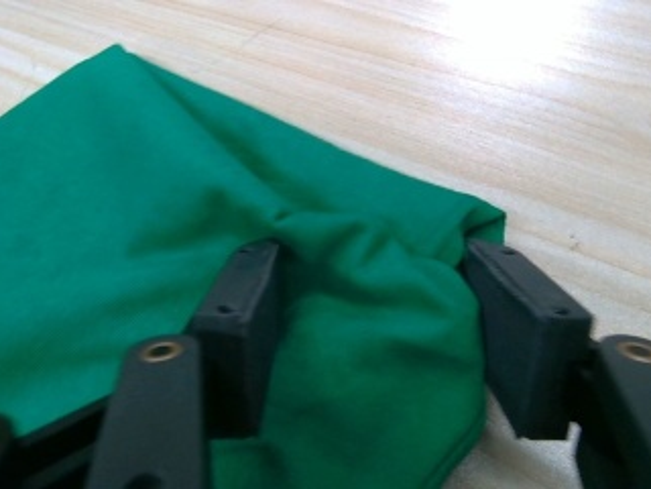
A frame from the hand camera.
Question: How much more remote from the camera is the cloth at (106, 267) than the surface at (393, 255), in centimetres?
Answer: 2.0 cm

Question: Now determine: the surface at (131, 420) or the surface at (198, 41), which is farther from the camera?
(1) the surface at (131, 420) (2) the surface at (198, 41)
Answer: (2)

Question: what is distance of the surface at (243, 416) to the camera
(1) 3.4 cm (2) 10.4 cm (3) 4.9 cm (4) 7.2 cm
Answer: (4)

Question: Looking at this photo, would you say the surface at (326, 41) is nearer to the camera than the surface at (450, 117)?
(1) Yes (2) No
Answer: (2)

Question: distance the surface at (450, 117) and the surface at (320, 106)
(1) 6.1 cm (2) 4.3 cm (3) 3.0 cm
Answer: (2)

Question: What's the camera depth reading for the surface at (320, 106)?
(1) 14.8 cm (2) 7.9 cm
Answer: (1)

